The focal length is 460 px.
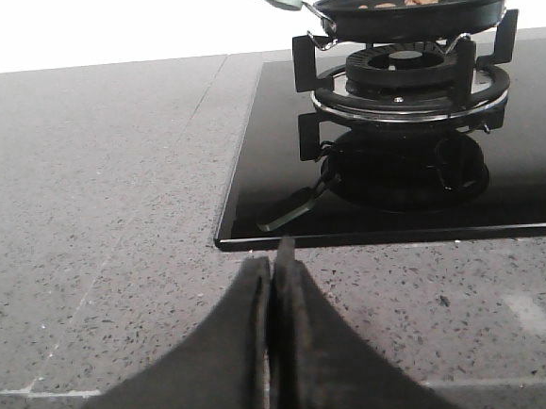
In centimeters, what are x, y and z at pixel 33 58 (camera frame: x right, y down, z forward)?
(-36.6, -22.3, 70.9)

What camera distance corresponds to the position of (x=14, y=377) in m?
0.190

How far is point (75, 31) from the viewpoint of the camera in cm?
68.6

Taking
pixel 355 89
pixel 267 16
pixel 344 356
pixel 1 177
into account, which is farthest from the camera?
pixel 267 16

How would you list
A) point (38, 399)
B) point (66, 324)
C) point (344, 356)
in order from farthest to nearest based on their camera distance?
1. point (66, 324)
2. point (38, 399)
3. point (344, 356)

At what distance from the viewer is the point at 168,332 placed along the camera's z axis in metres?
0.203

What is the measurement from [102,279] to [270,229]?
0.298ft

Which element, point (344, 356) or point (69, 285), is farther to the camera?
point (69, 285)

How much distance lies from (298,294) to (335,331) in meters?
0.016

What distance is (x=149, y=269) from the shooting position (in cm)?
24.3

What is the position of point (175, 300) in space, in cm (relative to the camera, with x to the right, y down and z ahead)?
(-4.6, 4.5, 22.0)

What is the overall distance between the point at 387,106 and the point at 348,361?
1.057 ft

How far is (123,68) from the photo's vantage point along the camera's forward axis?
26.35 inches

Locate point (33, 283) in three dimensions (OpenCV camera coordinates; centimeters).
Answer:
(-12.4, 4.1, 24.4)

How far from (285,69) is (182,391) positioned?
552 mm

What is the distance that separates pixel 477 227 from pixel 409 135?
127 mm

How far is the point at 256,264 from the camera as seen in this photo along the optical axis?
0.392 feet

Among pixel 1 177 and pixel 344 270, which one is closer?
pixel 344 270

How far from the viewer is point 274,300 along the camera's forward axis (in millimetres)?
115

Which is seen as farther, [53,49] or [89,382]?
[53,49]

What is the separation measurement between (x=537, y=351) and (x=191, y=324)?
0.138 metres

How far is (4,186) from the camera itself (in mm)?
354

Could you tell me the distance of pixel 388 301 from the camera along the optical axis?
20.5cm
